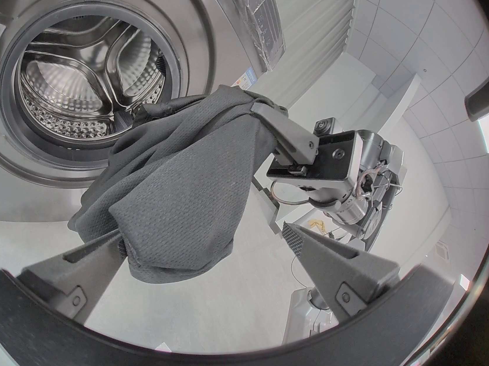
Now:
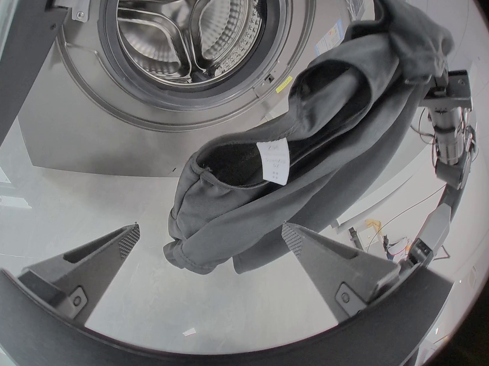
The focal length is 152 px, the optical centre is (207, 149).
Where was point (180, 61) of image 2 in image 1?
[101, 101]
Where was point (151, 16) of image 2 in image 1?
[68, 61]
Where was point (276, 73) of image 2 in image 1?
hidden
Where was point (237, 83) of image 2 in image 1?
hidden
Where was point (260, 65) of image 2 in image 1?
hidden
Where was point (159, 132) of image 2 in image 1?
[74, 187]
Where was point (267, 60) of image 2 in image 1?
hidden
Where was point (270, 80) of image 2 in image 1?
hidden
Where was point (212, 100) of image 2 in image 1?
hidden
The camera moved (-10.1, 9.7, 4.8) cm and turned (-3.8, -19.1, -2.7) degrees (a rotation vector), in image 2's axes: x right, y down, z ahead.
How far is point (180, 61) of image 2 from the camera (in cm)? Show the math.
In image 1: (101, 101)
Lens distortion: too large to triangulate
Estimated depth ≈ 50.1 cm
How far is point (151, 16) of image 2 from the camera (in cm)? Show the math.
In image 1: (68, 61)
Lens distortion: too large to triangulate
Estimated depth ≈ 34.3 cm
